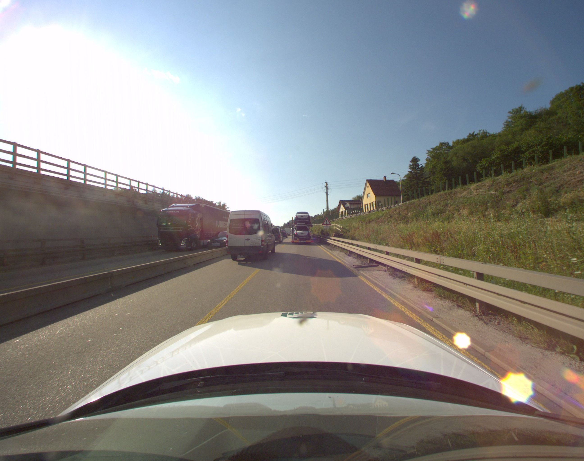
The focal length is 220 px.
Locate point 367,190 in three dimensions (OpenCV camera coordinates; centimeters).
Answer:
(1986, -1057, 6073)

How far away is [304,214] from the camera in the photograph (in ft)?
78.7

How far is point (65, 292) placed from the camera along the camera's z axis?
4687 mm

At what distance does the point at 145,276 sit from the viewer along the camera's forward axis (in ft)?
23.1

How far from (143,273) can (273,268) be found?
442cm

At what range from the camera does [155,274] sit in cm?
754

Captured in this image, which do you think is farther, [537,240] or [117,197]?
[117,197]

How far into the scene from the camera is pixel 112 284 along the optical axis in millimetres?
5876

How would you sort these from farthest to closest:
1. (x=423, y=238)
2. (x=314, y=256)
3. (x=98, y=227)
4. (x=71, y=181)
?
(x=98, y=227)
(x=71, y=181)
(x=314, y=256)
(x=423, y=238)

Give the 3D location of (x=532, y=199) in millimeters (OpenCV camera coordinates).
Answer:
(11130, -1387, 10267)

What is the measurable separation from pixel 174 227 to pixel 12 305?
14.2m

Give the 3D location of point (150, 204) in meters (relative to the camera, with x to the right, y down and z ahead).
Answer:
(-15.06, -2.57, 22.57)

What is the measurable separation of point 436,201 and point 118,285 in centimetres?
2228

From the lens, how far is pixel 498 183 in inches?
588

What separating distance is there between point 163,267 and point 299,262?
5.69 meters

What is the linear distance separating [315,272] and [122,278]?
596 cm

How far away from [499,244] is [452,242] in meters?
2.01

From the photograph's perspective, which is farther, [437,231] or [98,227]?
[98,227]

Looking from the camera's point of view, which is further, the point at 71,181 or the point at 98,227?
the point at 98,227

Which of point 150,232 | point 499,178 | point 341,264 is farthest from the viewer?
point 150,232

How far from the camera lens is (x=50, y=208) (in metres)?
14.4

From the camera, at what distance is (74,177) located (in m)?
14.9

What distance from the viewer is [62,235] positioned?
15.1 metres
